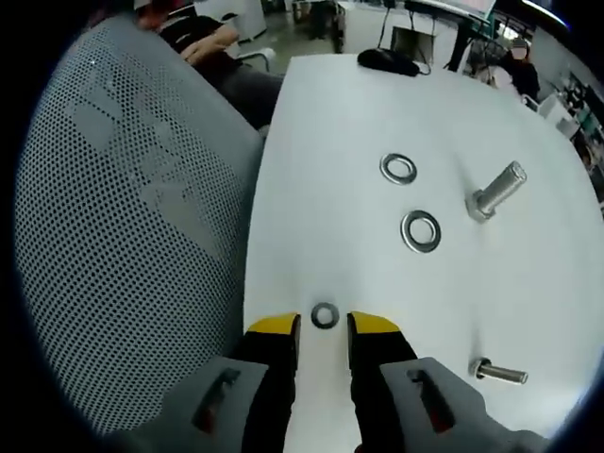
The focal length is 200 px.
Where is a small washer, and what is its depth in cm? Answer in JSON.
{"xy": [325, 315], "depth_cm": 13.1}
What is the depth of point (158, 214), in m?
0.099
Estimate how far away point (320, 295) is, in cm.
13.7
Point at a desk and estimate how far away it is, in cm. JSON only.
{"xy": [311, 170], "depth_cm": 17.9}
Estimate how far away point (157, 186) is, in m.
0.098
